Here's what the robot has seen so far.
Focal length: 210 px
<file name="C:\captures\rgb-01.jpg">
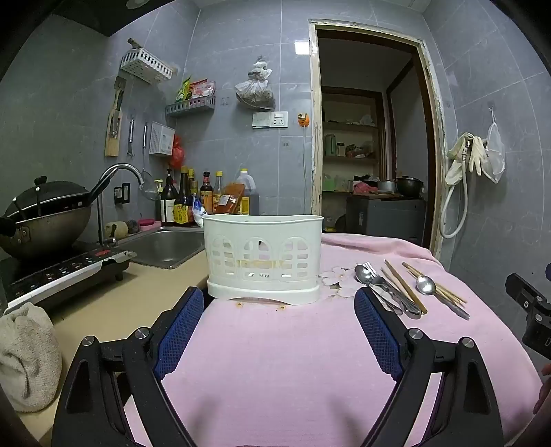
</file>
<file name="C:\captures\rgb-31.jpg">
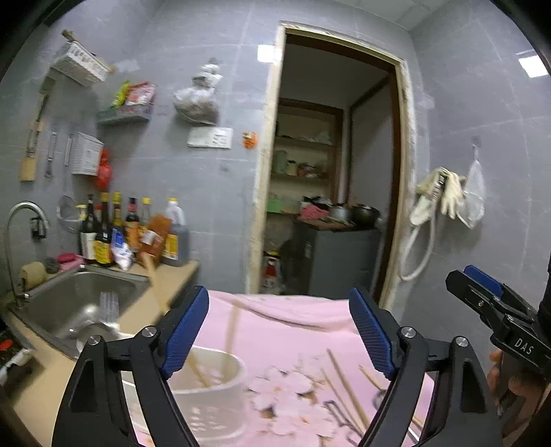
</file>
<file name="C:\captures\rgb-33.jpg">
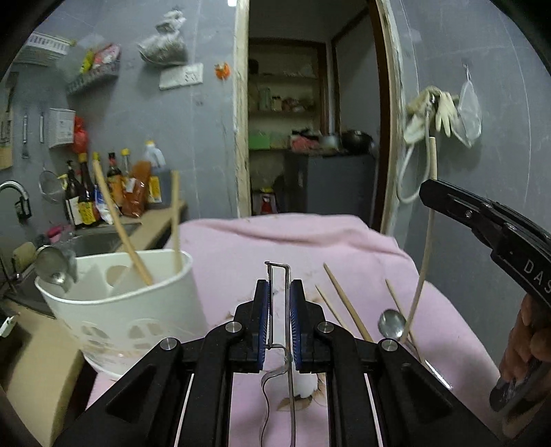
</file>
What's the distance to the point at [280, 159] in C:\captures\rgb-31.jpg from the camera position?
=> Looking through the camera, the point at [280, 159] in C:\captures\rgb-31.jpg is about 81.7 inches away.
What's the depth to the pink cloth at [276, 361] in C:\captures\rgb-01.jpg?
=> The pink cloth at [276, 361] in C:\captures\rgb-01.jpg has a depth from the camera of 7.3 inches.
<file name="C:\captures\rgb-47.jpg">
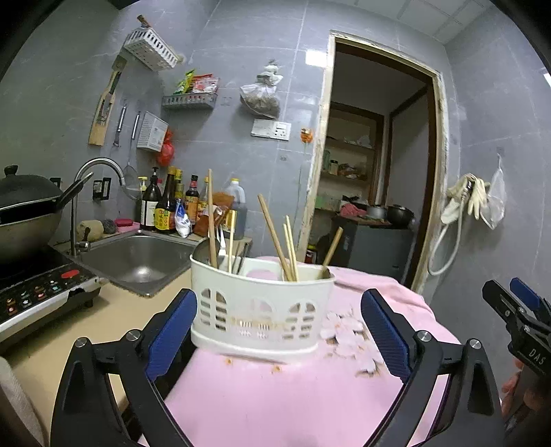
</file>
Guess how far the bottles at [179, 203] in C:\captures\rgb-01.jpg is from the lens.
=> The distance between the camera and the bottles at [179, 203] in C:\captures\rgb-01.jpg comes out to 33.0 inches.
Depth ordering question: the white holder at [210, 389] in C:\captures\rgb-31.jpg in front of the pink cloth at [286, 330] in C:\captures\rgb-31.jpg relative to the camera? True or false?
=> True
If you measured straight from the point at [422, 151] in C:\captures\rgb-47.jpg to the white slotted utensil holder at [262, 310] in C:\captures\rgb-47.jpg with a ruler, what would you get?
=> Measured in 3D, the distance from the point at [422, 151] in C:\captures\rgb-47.jpg to the white slotted utensil holder at [262, 310] in C:\captures\rgb-47.jpg is 66.3 inches.
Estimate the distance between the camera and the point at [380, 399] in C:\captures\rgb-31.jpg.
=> The distance between the camera and the point at [380, 399] in C:\captures\rgb-31.jpg comes out to 8.7 inches.
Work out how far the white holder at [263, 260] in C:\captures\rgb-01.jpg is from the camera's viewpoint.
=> The distance between the lens and the white holder at [263, 260] in C:\captures\rgb-01.jpg is 11.7 inches.
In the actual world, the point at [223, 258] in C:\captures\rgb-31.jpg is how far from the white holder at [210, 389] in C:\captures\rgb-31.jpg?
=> Going straight from the point at [223, 258] in C:\captures\rgb-31.jpg to the white holder at [210, 389] in C:\captures\rgb-31.jpg covers 28.5 inches.
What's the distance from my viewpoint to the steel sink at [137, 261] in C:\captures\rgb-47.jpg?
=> The z-distance from the camera to the steel sink at [137, 261] in C:\captures\rgb-47.jpg is 26.5 inches.
